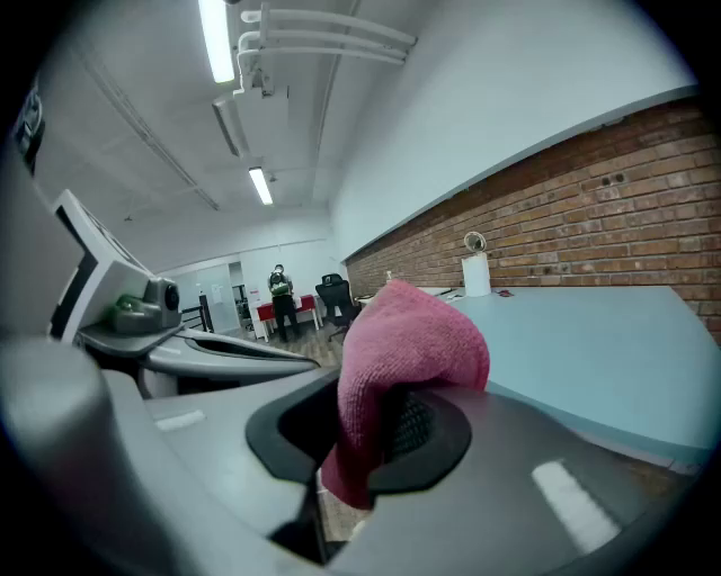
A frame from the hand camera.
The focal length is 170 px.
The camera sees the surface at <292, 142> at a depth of 2.1 m.
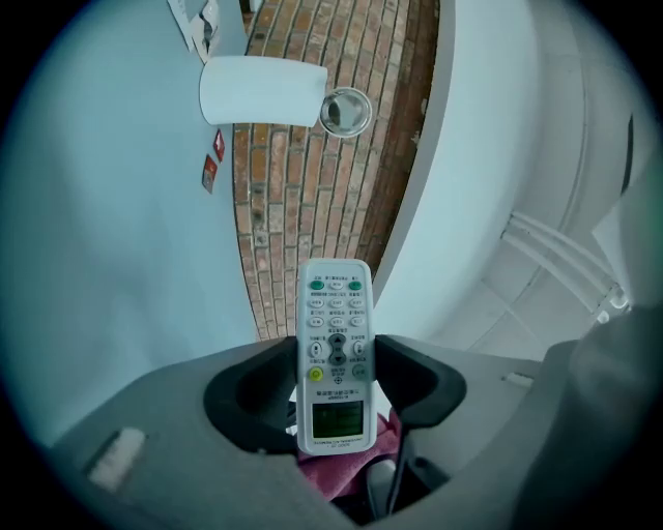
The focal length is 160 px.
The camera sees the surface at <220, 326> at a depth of 0.3 m.
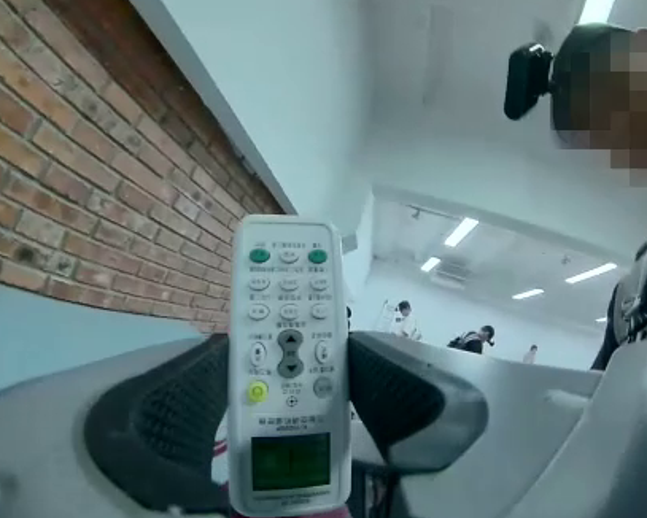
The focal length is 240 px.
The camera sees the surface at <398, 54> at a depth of 1.7 m.
